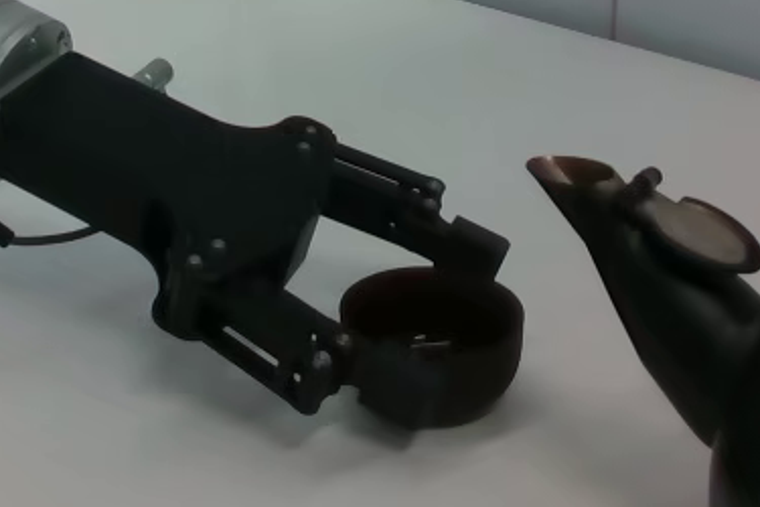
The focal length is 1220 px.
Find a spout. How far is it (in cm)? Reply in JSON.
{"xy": [696, 319], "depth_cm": 25.7}
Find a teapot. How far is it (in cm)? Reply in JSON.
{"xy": [754, 370], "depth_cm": 24.0}
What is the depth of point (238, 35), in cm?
73.6
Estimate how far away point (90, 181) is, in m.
0.34
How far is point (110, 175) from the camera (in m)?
0.34
